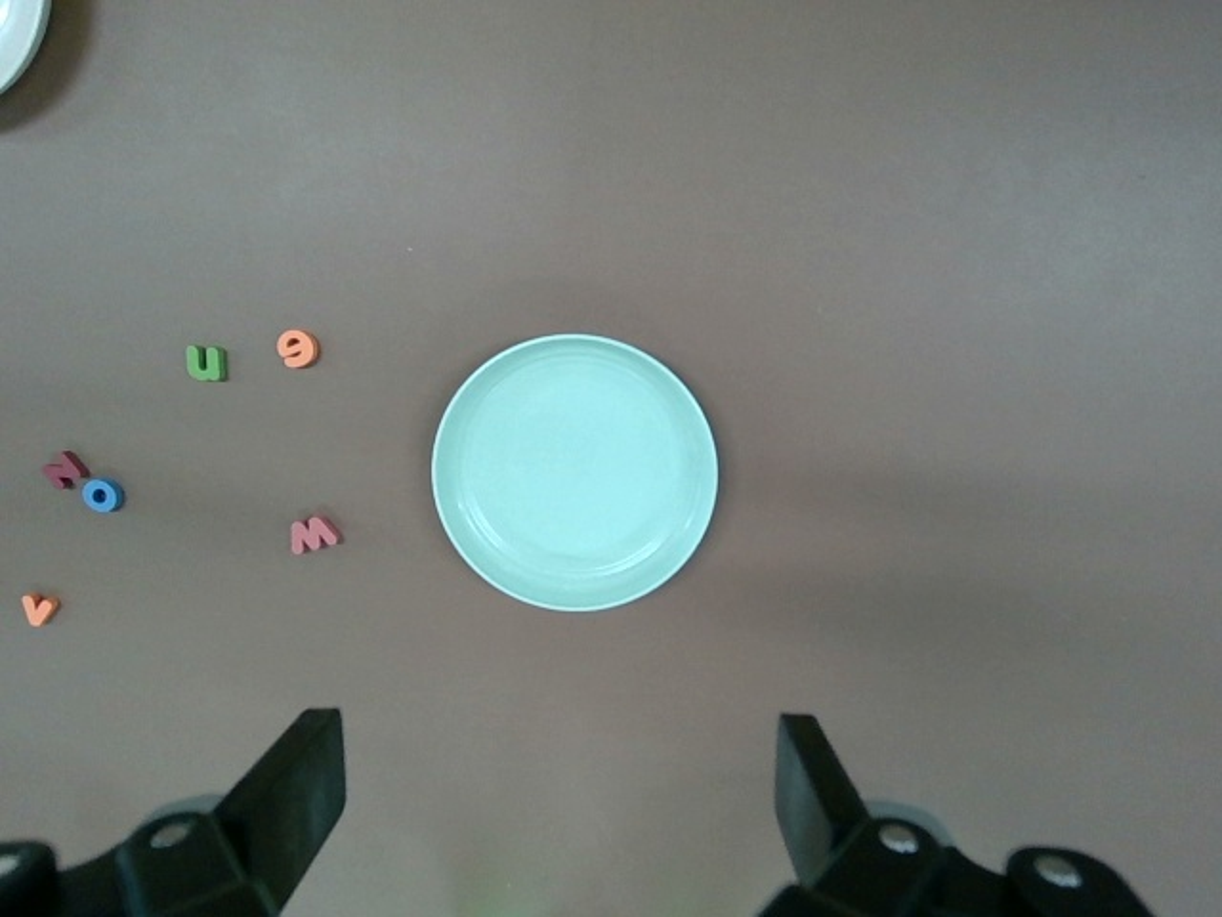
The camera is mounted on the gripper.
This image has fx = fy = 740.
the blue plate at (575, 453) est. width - 20 centimeters
